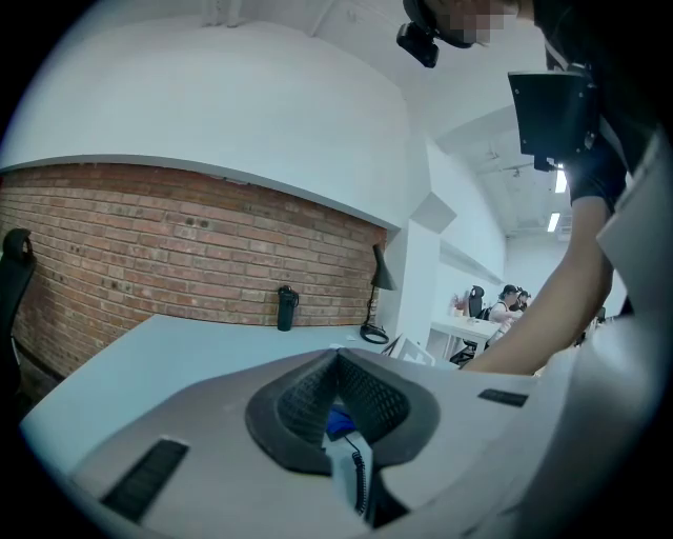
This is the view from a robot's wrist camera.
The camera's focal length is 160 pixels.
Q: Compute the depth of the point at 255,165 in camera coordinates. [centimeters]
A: 55.1 centimeters.
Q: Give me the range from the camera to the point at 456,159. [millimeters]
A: 1151 millimeters.
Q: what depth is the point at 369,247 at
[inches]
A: 40.5 inches.
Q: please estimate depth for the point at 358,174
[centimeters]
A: 78.9 centimeters.
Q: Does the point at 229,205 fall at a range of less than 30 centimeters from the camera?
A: No.
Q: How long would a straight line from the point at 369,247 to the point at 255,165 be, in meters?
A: 0.790 meters.
